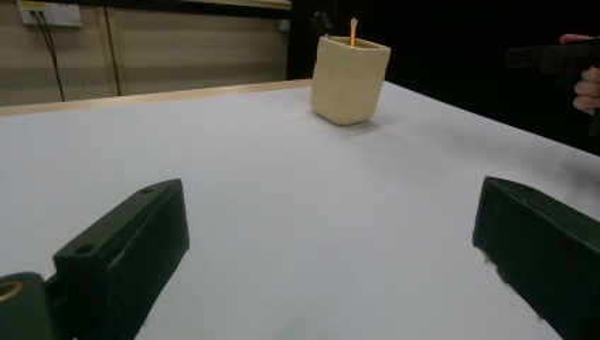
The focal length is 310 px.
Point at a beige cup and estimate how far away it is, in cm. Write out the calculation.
Position in the image: (348, 75)
Endpoints: (313, 75), (380, 88)
Apparent span = √((380 - 313)² + (88 - 75)²) = 68 px
True span ≈ 9.7 cm
Distance = focal length × true span / apparent span = 310 × 9.7 / 68 = 44.2 cm
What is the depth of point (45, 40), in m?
1.097
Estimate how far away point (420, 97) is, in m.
0.649
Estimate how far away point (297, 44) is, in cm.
138.0
